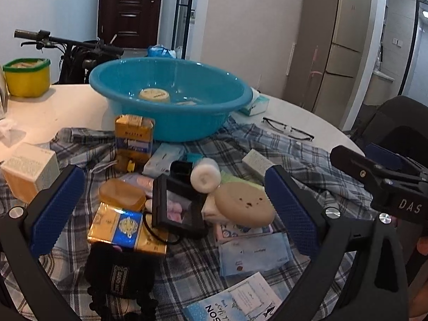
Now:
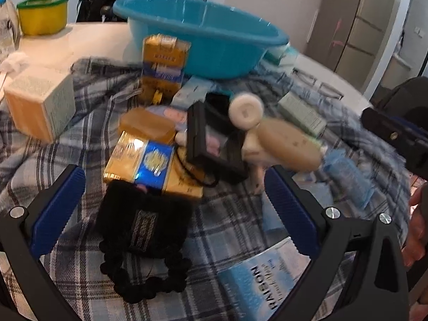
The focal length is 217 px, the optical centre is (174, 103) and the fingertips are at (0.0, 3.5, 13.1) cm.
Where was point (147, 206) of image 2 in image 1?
[122, 261]
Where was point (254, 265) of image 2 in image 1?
[208, 304]
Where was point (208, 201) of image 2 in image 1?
[174, 255]
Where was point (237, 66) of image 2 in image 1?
[204, 129]
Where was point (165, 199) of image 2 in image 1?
[136, 255]
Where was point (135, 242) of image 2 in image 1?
[113, 288]
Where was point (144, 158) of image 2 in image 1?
[118, 224]
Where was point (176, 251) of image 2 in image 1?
[146, 294]
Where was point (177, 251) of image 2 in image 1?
[146, 294]
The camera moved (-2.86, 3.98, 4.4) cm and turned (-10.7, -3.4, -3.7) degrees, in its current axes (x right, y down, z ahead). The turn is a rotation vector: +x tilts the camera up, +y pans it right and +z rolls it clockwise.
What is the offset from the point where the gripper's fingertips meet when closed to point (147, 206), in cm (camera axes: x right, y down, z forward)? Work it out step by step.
Same point in image 1: (122, 261)
Lens distortion: too large to triangulate
Depth by eye ~ 13.9 cm
Right of the camera ~ -1.9 cm
Down from the camera ~ 7.2 cm
Offset = (right, down, depth) - fingertips = (-1.9, 7.2, 13.9) - (0.0, 3.5, 13.1) = (-1.9, 3.7, 0.8) cm
Would closing now pinch that exact spot? no
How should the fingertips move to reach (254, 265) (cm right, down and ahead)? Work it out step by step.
Same point in image 1: (208, 304)
Lens distortion: too large to triangulate
Depth by eye ~ 11.3 cm
Right of the camera ~ 5.6 cm
Down from the camera ~ 11.4 cm
Offset = (right, down, depth) - fingertips = (5.6, 11.4, 11.3) - (0.0, 3.5, 13.1) = (5.6, 7.9, -1.8) cm
Would closing now pinch that exact spot? no
